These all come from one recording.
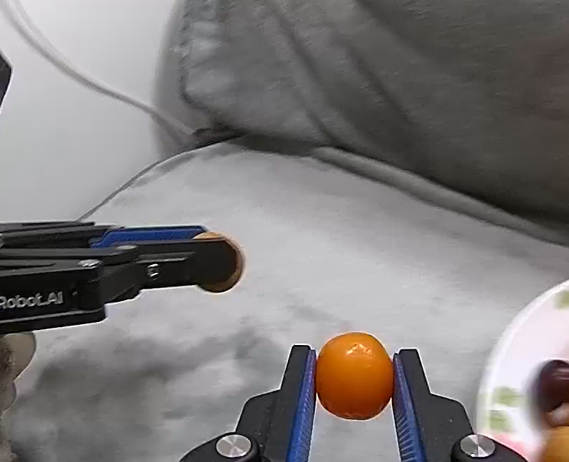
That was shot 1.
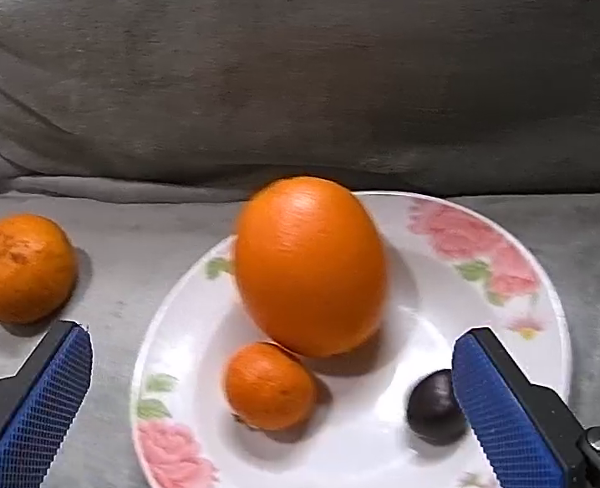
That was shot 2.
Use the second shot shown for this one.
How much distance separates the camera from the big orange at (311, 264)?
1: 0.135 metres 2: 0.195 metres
2
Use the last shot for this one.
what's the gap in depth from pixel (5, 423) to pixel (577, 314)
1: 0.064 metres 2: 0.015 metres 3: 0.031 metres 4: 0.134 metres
4
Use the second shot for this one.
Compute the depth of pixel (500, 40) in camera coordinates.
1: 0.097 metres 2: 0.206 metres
2
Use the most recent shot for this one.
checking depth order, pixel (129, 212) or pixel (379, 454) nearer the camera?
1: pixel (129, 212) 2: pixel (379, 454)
2
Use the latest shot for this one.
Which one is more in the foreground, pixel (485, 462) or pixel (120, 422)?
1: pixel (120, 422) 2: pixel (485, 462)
2
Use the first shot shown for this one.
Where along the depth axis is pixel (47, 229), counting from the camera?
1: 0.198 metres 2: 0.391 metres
1
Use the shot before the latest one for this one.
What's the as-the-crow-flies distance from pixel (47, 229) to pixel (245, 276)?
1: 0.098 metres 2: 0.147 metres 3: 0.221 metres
2
